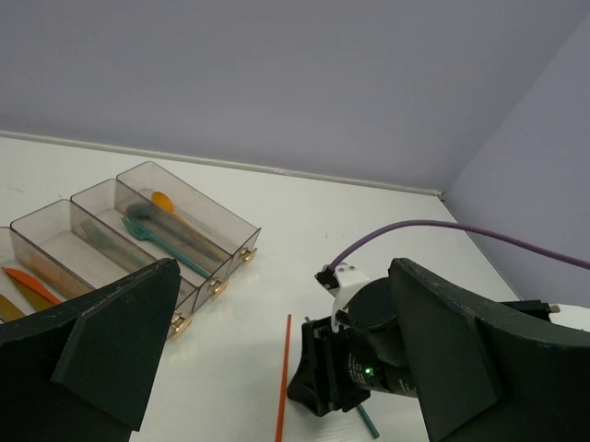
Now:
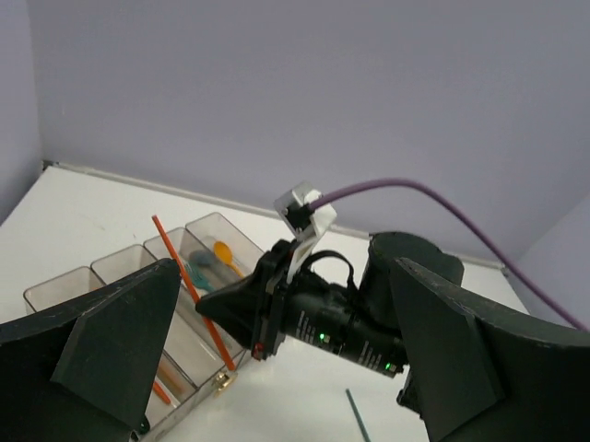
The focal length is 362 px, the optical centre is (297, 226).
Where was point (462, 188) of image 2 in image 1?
[396, 117]
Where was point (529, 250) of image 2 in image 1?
[461, 174]
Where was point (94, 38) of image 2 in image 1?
out of view
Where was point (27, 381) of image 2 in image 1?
on the gripper
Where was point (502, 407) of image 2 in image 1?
on the gripper
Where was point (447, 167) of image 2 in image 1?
[380, 96]
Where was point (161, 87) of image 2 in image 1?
[61, 22]
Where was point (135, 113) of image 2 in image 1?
[35, 56]
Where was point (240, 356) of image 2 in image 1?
[194, 297]
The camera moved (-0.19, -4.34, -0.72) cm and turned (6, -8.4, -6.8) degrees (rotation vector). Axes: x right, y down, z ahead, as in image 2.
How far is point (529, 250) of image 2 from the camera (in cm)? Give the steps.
In image 1: (461, 174)
Lens distortion: small
Without the rotation = (461, 174) rotated by (-6, 8.4, 6.8) degrees = (532, 234)
Parallax in y = 234 - 250 = -16 px
Pixels from centre = 234 - 226 = 8 px
Depth = (focal length * move down - pixels from centre * move ahead) / parallax = (362 * (-4.34) - 8 * (-0.72)) / (-16) = (-1571.08 - (-5.76)) / (-16) = -1565.32 / (-16) = 97.8 cm
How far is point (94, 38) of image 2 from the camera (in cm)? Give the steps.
In image 1: out of view, so can't triangulate
Depth by eye: about 55.9 cm
